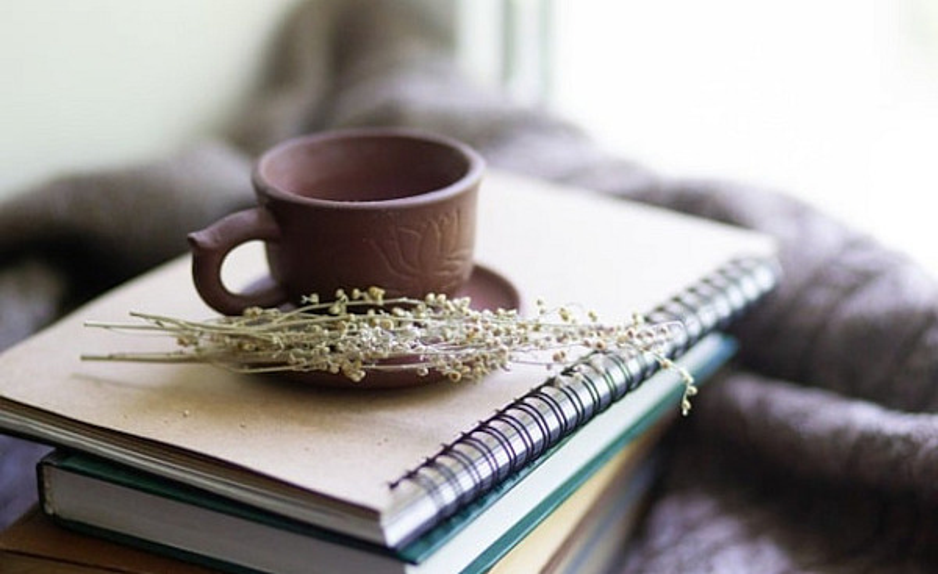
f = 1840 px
Is it more than 200cm from the camera to the cup rim seen at <371, 133>?
A. No B. Yes
A

depth of the brown ceramic cup seen at <349, 219>
A. 31cm B. 60cm C. 16cm
B

Next: the brown ceramic saucer seen at <482, 299> or the spot at <818, 221>, which is closer to the camera?
A. the spot at <818, 221> B. the brown ceramic saucer seen at <482, 299>
B

